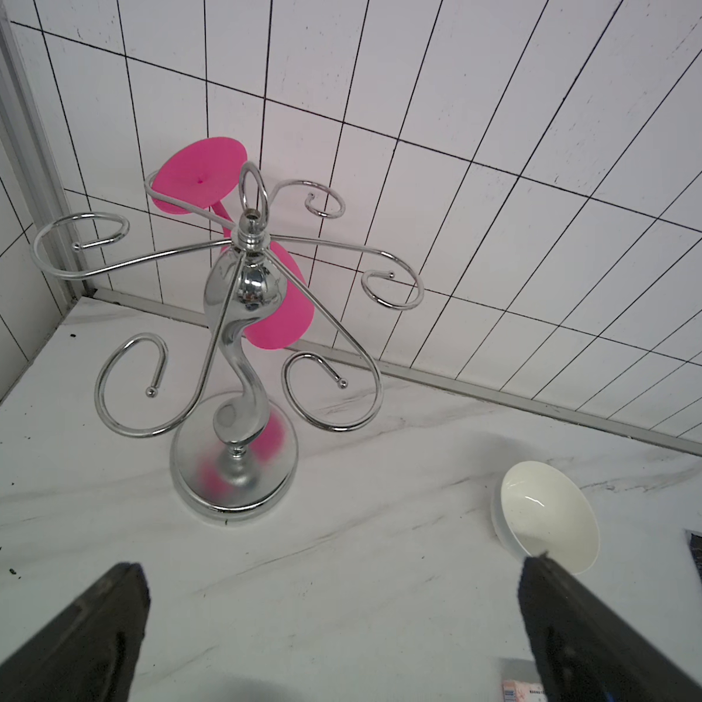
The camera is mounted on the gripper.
Q: What is the forward (approach-axis) distance from the jaw tips to the chrome stand at (218, 422)? Give it in centimeters. Leave out the unit.
A: 26.7
Q: The chrome stand at (218, 422), left of the hand or right of it?
A: left
